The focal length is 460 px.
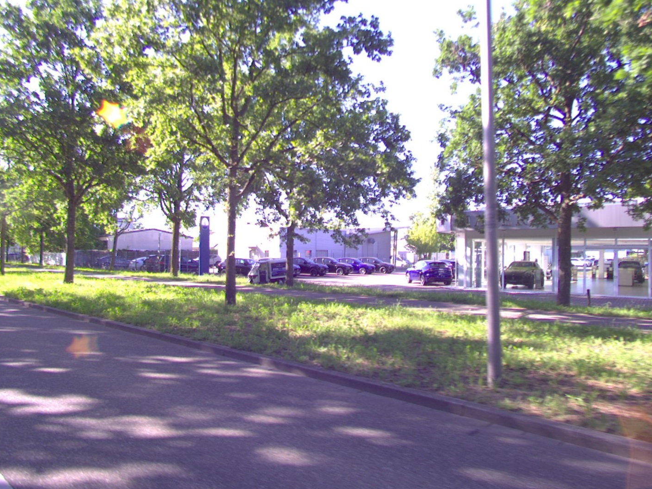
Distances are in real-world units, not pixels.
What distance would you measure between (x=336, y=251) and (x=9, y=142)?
1595 inches

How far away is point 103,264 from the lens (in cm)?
4796

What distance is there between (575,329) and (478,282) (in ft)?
68.3

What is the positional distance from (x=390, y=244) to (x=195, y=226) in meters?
37.8

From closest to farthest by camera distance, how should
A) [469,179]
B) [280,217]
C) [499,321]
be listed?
[499,321]
[469,179]
[280,217]

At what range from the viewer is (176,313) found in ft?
36.6

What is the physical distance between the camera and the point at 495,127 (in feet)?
16.6

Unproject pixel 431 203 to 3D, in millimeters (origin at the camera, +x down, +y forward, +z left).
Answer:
(-5664, 65602, -15133)

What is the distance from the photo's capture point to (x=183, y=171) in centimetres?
2612

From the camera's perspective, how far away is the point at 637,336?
778 cm

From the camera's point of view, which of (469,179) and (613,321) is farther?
(469,179)

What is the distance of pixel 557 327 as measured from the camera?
28.3 ft

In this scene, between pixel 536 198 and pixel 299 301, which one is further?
pixel 536 198

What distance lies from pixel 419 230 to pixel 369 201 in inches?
1656

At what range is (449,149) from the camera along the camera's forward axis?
1353cm

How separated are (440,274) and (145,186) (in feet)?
64.1

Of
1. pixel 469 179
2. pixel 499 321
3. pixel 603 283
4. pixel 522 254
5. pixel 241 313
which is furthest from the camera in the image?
pixel 522 254

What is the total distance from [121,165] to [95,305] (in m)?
9.73

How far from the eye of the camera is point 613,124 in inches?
402

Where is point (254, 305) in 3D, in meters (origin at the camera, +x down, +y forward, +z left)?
(1.60, 12.35, 1.92)

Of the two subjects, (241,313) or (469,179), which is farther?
(469,179)

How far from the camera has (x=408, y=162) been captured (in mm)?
12451

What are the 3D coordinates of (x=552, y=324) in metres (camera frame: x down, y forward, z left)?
(1.50, 8.88, -4.38)
